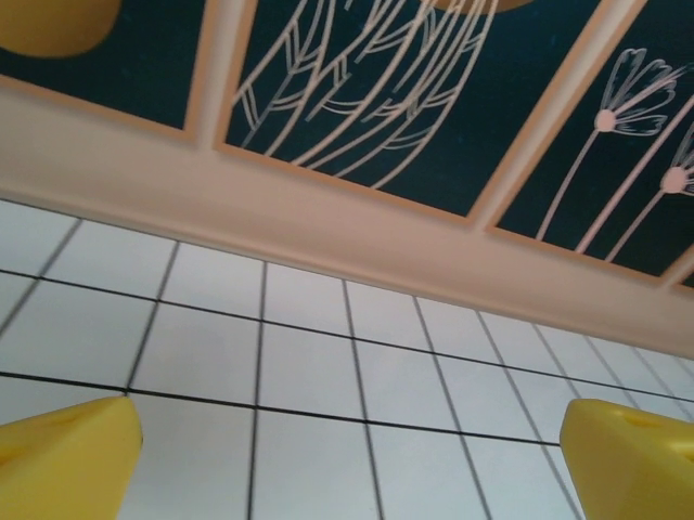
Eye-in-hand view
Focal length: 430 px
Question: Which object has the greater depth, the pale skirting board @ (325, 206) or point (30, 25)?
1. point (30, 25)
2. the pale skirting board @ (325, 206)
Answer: 2. the pale skirting board @ (325, 206)

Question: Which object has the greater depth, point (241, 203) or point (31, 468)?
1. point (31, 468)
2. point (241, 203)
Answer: 2. point (241, 203)

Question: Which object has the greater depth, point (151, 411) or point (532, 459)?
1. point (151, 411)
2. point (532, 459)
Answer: 2. point (532, 459)

